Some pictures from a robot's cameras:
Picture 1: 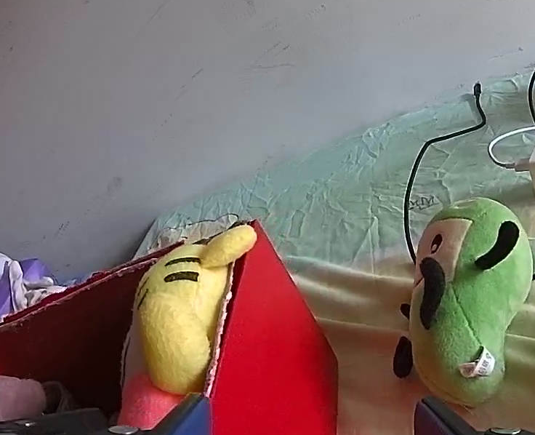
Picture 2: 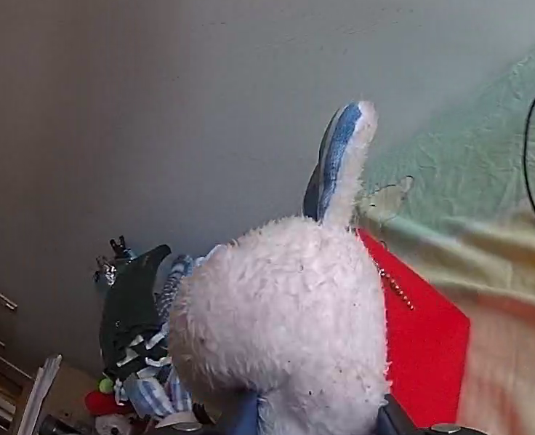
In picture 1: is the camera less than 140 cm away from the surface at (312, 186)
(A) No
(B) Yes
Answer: B
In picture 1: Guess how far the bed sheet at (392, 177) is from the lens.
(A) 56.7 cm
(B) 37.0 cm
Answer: A
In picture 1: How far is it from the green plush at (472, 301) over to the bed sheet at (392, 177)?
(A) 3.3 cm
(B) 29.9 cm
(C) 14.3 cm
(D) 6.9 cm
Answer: B
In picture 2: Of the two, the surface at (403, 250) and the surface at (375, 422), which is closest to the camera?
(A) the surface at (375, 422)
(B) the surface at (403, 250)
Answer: A
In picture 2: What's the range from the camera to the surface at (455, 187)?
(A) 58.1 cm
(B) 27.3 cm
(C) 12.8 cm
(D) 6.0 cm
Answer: A
